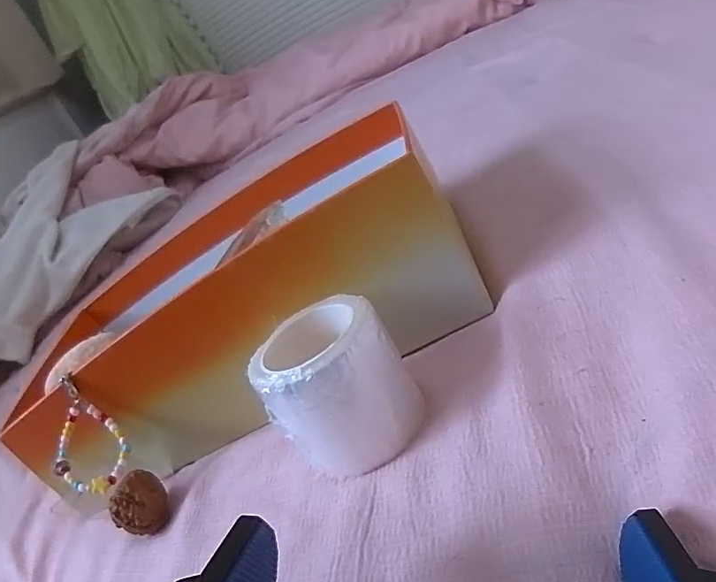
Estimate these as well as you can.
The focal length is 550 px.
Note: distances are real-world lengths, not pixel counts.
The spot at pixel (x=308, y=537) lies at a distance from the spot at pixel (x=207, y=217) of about 20.8 centimeters.
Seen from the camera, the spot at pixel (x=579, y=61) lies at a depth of 39.7 centimeters.
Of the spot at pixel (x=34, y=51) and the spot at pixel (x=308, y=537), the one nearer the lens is the spot at pixel (x=308, y=537).
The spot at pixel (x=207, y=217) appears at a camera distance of 30.6 centimeters.
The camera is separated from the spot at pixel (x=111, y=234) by 90.5 centimeters.
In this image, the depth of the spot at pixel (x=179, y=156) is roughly 114.8 centimeters.
